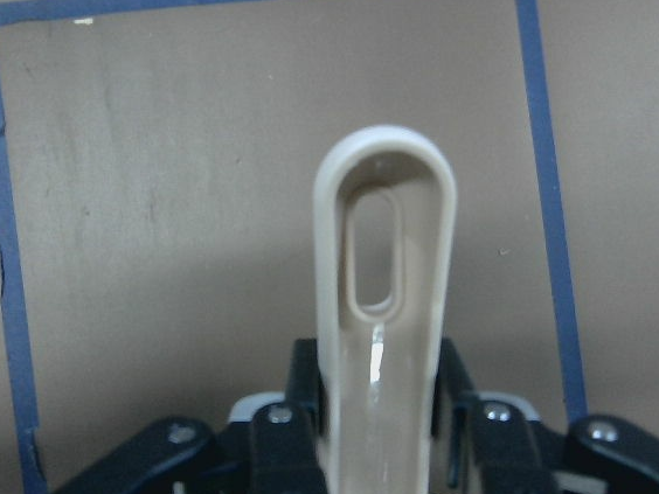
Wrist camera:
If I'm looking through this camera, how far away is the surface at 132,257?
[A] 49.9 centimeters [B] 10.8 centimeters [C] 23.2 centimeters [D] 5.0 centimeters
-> [C] 23.2 centimeters
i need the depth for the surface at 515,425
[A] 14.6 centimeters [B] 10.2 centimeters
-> [B] 10.2 centimeters
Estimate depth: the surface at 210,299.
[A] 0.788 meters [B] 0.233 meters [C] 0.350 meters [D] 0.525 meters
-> [B] 0.233 meters
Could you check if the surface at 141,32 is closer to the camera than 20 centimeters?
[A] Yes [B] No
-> [B] No
